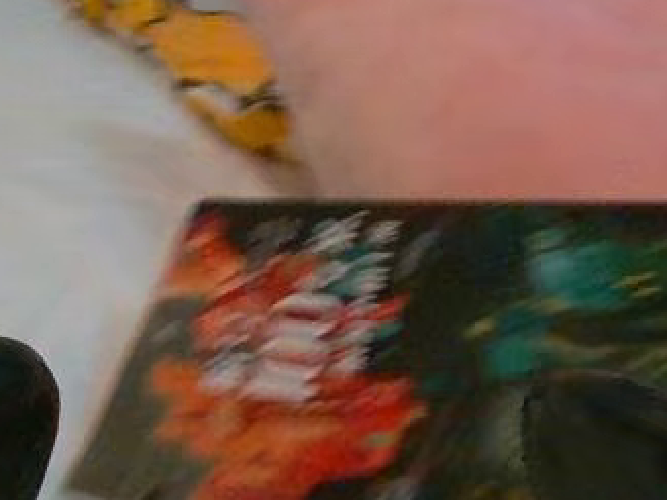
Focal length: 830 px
Which is closer to the camera if you compare pixel column 545, row 278 and pixel column 337, row 50?
Answer:
pixel column 545, row 278
Which is the far one, pixel column 388, row 319 or pixel column 468, row 133?
Answer:
pixel column 468, row 133
So how far is pixel column 468, row 133 from pixel column 247, row 323?
Answer:
around 12 cm
Quick one: the book seen at column 380, row 392 or pixel column 105, row 203, which is farther out from the camera?
Answer:
pixel column 105, row 203
Which is further off, pixel column 162, row 115 or pixel column 247, row 323?
Answer:
pixel column 162, row 115
Pixel column 162, row 115 and the book seen at column 380, row 392: distance?
Answer:
around 31 cm
How far is pixel column 337, row 50 to pixel column 388, row 319?
Answer:
around 17 cm
